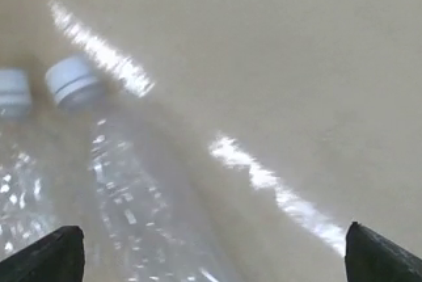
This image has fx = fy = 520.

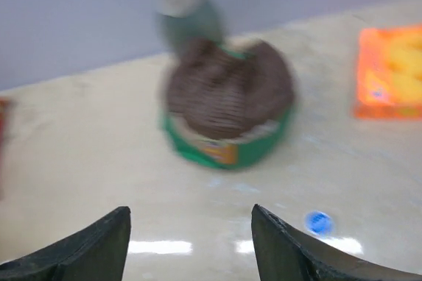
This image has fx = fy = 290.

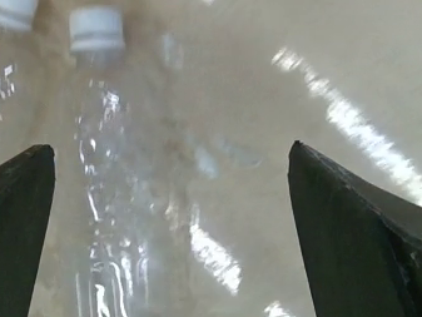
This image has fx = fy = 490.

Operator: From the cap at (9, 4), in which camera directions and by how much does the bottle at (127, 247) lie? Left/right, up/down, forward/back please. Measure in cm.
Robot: 6.3 cm to the right, then 14.8 cm down, then 3.5 cm forward
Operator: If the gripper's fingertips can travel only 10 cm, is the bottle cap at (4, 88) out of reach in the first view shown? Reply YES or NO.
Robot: YES
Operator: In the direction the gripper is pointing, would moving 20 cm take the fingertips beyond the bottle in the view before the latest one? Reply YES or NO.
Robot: NO
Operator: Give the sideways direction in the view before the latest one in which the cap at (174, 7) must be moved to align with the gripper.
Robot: Right
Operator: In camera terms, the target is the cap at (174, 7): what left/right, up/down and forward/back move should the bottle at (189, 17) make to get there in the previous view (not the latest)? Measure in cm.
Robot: 1.7 cm to the left, then 1.0 cm up, then 0.4 cm back
